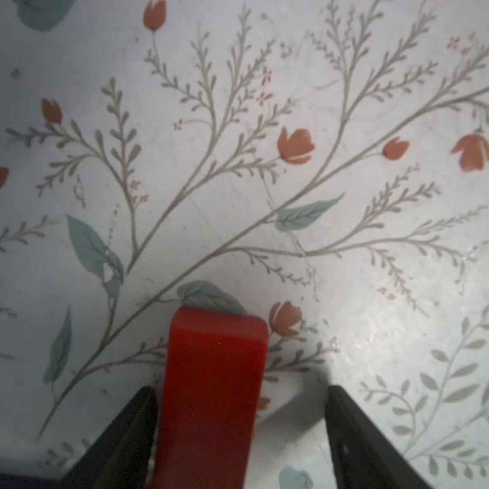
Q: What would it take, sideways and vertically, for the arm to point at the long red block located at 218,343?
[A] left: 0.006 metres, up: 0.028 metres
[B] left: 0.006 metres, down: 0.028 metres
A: [A] left: 0.006 metres, up: 0.028 metres
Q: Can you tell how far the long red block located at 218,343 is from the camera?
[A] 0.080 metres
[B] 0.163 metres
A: [A] 0.080 metres
